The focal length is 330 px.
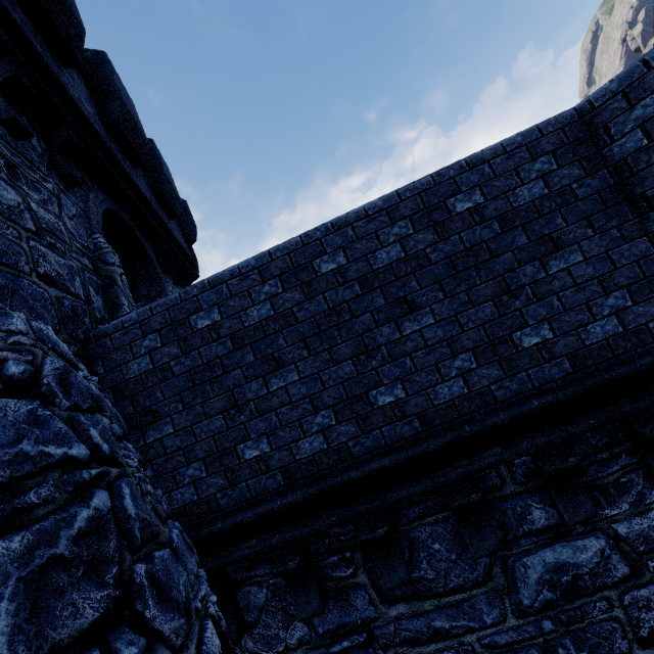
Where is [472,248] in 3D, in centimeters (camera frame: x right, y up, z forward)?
(148, 79, 331)

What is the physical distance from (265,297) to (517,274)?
2.59m

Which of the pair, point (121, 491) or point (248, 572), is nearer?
point (121, 491)

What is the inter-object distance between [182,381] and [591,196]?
15.1ft

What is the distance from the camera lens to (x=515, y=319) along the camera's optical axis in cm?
321

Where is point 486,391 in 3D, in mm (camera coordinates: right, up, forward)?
(1560, -633, 3189)

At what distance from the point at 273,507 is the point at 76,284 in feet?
11.9

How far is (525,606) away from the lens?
344cm

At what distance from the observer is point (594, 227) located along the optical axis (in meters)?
3.18

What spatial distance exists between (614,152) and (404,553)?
464 cm

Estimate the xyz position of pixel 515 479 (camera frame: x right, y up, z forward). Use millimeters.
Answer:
(2043, -1655, 3543)

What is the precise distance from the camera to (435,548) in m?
3.59

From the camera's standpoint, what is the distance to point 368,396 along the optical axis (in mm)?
3334

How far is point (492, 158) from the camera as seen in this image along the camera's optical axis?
3.36 meters

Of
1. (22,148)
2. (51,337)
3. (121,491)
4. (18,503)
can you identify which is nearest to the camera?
(18,503)

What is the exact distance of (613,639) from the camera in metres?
3.31

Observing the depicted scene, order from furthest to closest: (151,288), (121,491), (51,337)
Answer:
(151,288) > (51,337) > (121,491)

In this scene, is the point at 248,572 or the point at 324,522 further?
the point at 248,572

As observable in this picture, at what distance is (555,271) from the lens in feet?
10.5

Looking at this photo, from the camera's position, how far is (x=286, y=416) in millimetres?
3430

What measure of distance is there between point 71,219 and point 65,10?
3.41 metres

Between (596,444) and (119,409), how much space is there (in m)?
5.21

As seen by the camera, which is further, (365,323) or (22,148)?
(22,148)
